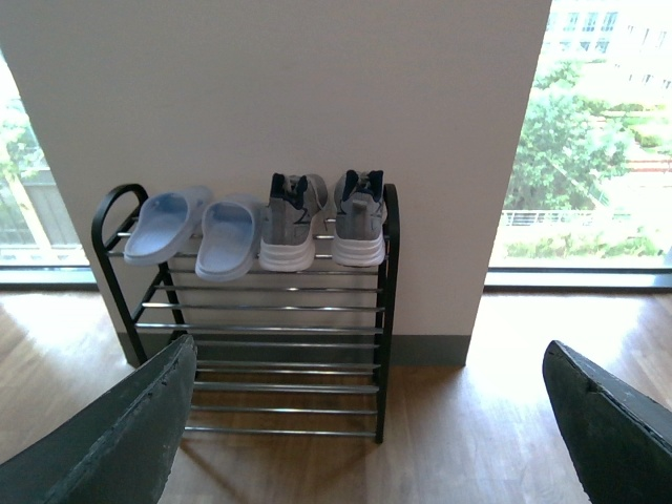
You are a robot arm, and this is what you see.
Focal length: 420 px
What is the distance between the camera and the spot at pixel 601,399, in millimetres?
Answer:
approx. 79 millimetres
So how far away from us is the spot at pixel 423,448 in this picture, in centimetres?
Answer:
approx. 89.2 centimetres
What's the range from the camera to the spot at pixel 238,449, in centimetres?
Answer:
approx. 89.1 centimetres
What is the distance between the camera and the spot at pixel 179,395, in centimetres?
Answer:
approx. 8.9 centimetres
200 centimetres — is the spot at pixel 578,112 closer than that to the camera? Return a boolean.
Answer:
true
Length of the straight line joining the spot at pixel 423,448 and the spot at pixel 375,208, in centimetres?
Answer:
approx. 58.1 centimetres
